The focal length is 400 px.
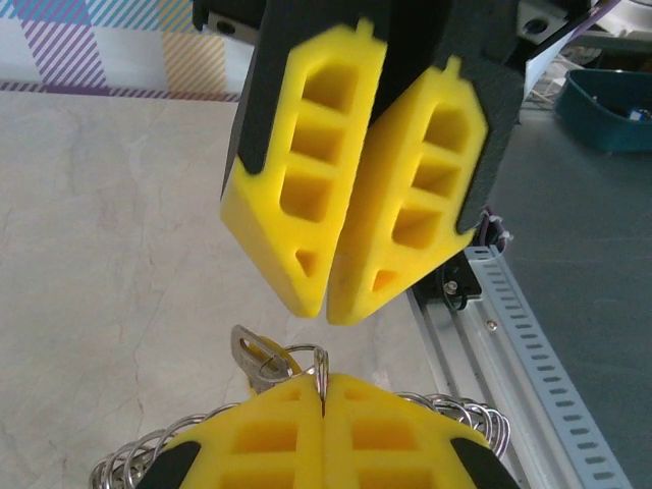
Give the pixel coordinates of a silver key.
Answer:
(252,352)

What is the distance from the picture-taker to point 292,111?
0.261 ft

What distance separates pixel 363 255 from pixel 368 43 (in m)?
0.045

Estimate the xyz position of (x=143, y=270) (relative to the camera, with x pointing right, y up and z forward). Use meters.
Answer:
(-0.167, -0.023, 0.376)

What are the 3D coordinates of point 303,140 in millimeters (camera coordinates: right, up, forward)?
(-4, 23, 86)

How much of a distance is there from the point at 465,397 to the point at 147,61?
0.602m

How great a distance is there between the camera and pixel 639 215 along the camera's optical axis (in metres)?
0.539

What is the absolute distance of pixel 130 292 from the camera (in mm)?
358

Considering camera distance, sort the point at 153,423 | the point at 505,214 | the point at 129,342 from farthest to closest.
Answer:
the point at 505,214 → the point at 129,342 → the point at 153,423

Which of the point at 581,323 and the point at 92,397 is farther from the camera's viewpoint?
the point at 581,323

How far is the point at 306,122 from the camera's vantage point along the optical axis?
0.268ft

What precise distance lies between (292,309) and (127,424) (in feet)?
0.850

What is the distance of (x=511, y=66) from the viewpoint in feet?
0.302

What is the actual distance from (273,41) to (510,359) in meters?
0.372

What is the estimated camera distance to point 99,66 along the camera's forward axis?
57.9cm

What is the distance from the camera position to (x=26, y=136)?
0.480 meters

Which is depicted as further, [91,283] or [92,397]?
[91,283]

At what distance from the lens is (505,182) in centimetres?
54.8
